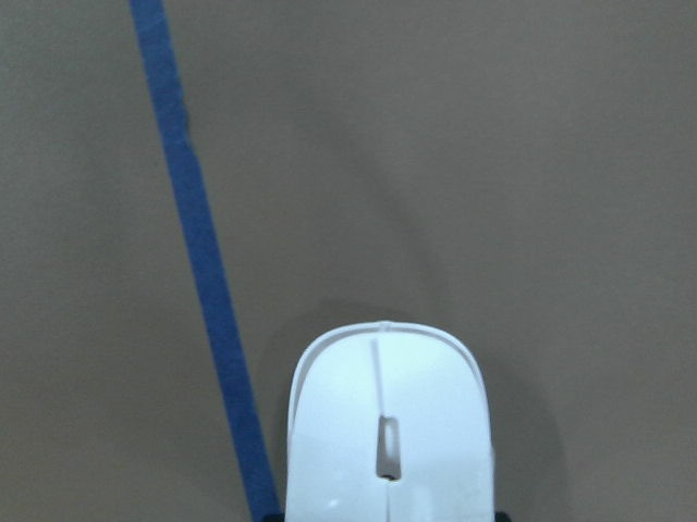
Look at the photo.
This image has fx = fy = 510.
What's the distance from my viewpoint to the point at [282, 480]? I need it in cm.
It's 16.8 centimetres away.
Camera distance of the point at [206, 132]? I need it in cm.
15.7 centimetres, roughly.
depth of the point at [474, 164]
I need it in cm.
About 15.6 centimetres.
Does the gap between the lens and the point at [500, 500] exceed 30 centimetres? (Y/N)
N
Length of the straight line joining the point at [441, 195] and the point at [474, 164]? I need it in cm.
Close to 1.4 centimetres.
What distance is there between the point at [677, 165] and the point at [282, 480]? I need it in cm.
About 16.0 centimetres.
